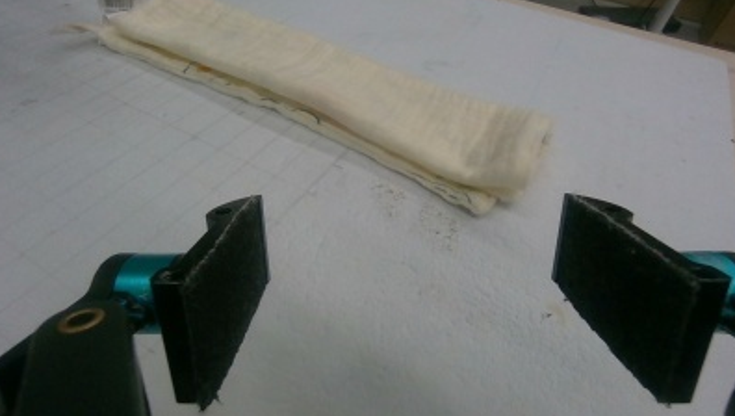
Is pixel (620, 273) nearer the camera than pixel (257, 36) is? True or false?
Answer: true
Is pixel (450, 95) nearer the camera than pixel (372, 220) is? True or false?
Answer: false
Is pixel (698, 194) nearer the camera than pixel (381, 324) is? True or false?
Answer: false
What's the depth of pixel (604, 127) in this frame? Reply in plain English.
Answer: 10.0 inches from the camera.
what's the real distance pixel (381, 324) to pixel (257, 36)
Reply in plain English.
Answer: About 8.5 inches.
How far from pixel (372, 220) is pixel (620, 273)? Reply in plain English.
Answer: Around 4.9 inches.
